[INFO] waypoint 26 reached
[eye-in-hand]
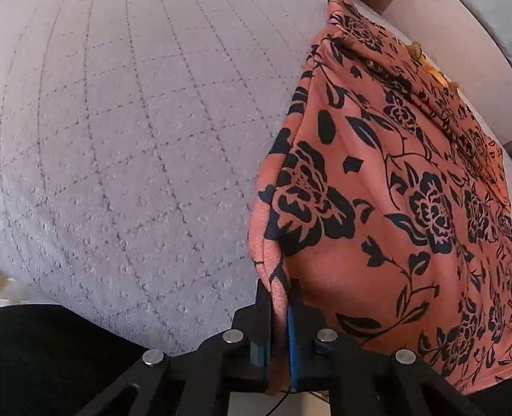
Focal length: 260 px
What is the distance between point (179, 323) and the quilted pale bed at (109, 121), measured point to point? about 112 mm
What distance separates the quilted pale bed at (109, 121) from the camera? about 121 mm
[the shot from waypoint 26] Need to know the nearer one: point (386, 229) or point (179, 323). point (179, 323)
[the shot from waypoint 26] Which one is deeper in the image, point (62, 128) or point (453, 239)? point (453, 239)
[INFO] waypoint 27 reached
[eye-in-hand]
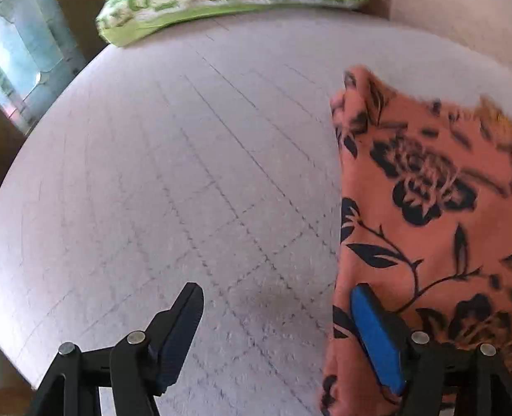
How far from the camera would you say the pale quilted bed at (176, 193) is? about 186 mm
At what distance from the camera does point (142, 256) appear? about 163 mm
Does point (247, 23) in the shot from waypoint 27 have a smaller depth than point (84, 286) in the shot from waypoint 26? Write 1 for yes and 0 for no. 0
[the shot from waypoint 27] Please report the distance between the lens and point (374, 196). about 137 mm
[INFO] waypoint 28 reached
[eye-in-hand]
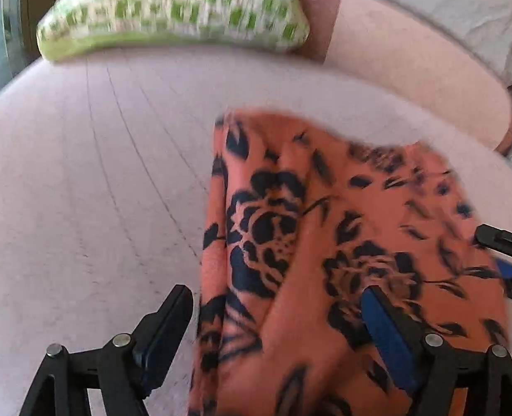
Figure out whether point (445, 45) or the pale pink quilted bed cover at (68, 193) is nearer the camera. the pale pink quilted bed cover at (68, 193)
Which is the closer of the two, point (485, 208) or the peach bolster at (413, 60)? point (485, 208)
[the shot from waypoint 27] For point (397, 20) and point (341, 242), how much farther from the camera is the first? about 233 mm
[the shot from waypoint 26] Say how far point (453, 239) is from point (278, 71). about 207 mm
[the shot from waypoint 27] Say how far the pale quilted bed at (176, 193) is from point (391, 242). about 150 mm
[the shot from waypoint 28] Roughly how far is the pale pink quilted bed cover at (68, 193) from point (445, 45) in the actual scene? about 781 mm
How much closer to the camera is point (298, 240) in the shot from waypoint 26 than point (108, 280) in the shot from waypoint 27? 33 mm
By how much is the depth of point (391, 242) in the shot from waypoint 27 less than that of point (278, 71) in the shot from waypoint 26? 57 mm
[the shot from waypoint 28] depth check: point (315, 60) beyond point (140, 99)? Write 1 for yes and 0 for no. 1
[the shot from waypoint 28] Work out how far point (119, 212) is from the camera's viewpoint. about 169 mm
